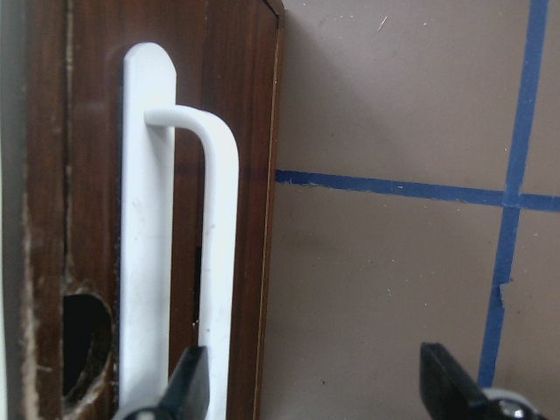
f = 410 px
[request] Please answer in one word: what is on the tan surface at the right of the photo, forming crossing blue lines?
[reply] Tape
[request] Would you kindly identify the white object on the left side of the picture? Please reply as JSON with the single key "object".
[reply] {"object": "handle"}
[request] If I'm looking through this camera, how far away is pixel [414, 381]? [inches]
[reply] 11.2 inches
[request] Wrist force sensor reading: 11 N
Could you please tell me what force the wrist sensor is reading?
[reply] 11 N
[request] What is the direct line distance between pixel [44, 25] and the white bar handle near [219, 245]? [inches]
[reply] 3.2 inches
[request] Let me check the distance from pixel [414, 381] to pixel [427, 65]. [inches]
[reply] 8.5 inches
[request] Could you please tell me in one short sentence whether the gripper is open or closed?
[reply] The gripper is open.
